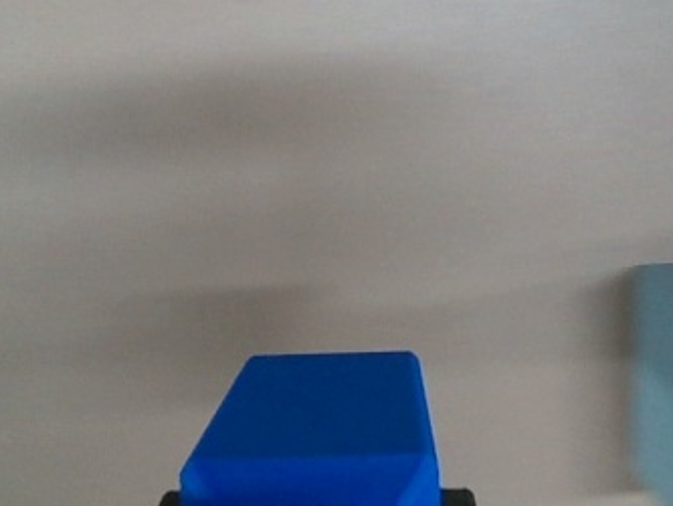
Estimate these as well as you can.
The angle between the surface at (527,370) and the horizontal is 0 degrees.
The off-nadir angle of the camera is 15 degrees.
